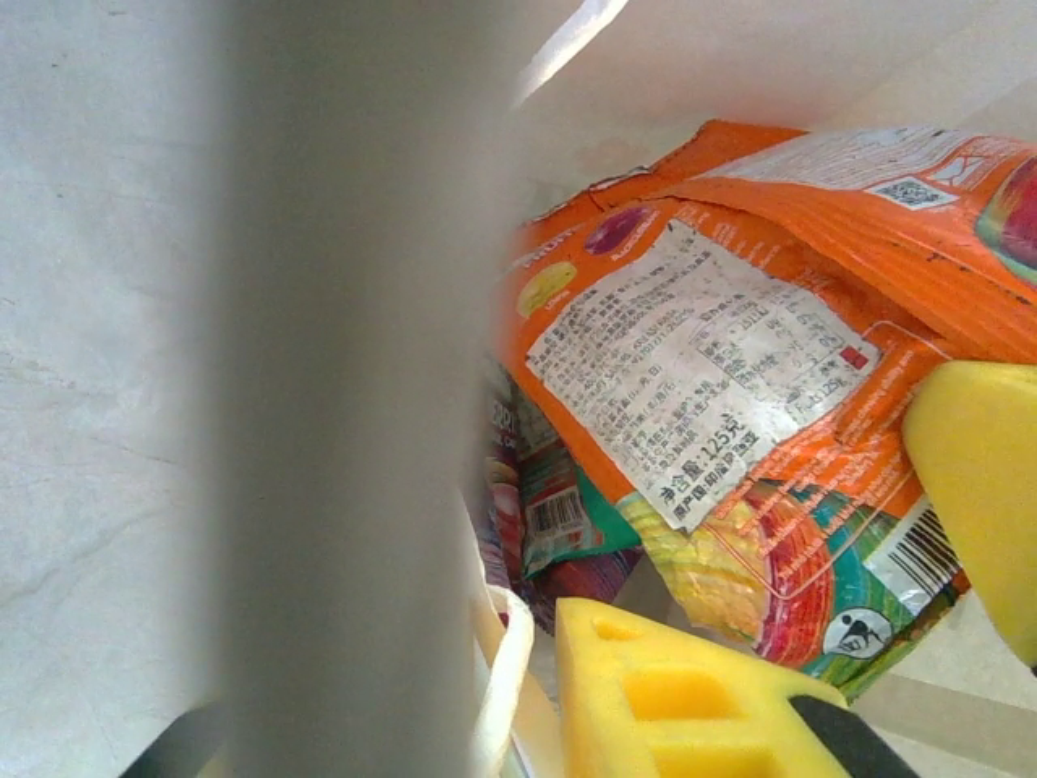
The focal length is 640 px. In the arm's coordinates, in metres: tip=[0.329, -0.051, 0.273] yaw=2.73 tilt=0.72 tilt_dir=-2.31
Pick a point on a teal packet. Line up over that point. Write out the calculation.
Teal packet: at (559, 516)
Spot straight below the gripper: (514, 631)
Gap right in the picture ≈ 0.071 m
Gap up in the picture ≈ 0.021 m
Picture right, in the arm's axes = (cos(yaw), sin(yaw)) = (cos(2.73), sin(2.73)) = (-0.916, 0.400)
Picture up, in the arm's axes = (-sin(yaw), cos(yaw)) = (-0.400, -0.916)
Move = gap right * picture right + gap up * picture up = 0.071 * (-0.916, 0.400) + 0.021 * (-0.400, -0.916) = (-0.073, 0.009) m
New position = tip + move = (0.329, -0.051) + (-0.073, 0.009) = (0.256, -0.042) m
Distance to move = sqrt((-0.073)^2 + 0.009^2) = 0.074 m
Lined up to begin with (within 0.02 m)? 0.074 >= 0.02, so no
